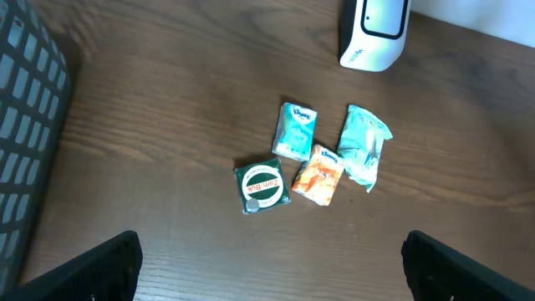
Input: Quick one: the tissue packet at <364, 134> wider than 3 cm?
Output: yes
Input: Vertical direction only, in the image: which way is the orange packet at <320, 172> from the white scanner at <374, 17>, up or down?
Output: down
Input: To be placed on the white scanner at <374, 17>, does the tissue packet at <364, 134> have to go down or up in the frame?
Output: up
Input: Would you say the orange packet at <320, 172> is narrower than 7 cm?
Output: yes
